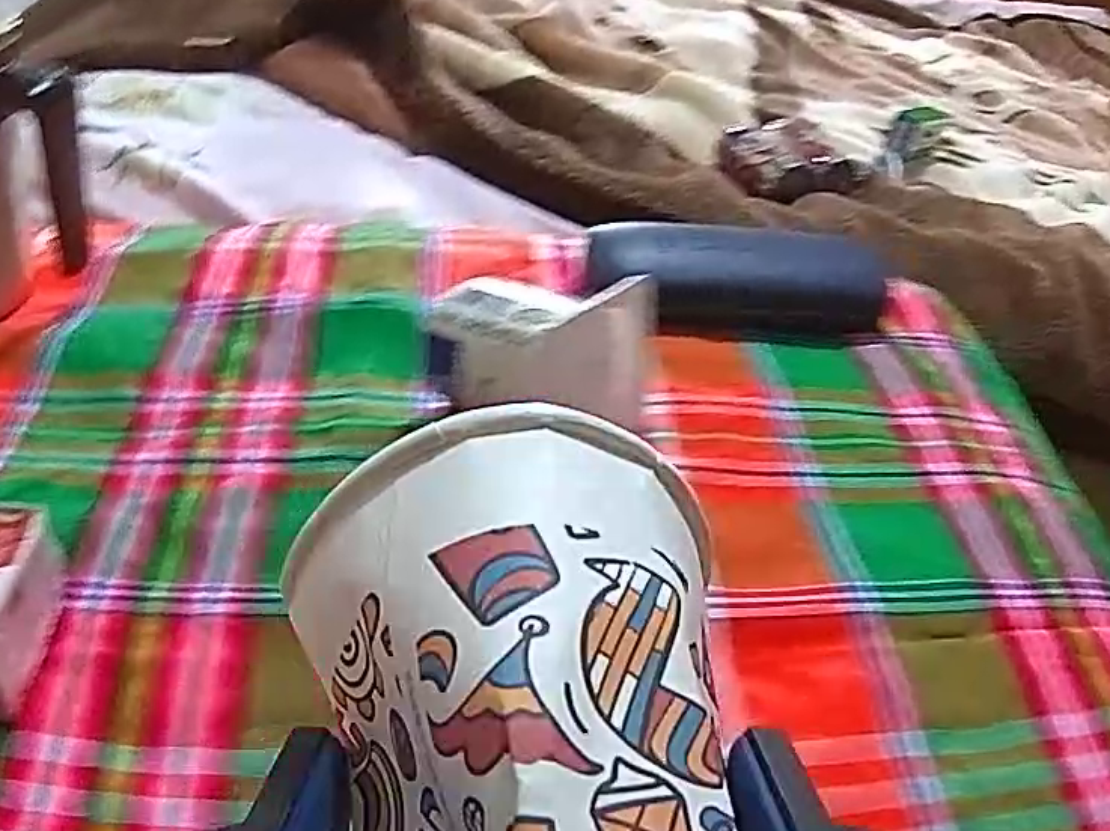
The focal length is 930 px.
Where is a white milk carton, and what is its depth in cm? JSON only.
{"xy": [538, 342], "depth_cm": 27.2}
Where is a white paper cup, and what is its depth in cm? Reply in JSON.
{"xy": [538, 745], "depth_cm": 8.9}
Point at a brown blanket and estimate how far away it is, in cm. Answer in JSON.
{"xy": [1006, 158], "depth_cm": 88.2}
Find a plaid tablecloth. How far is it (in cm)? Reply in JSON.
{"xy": [195, 387], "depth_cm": 32.8}
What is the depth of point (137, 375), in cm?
32.9
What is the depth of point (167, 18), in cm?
73.8
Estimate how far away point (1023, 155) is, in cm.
91.9
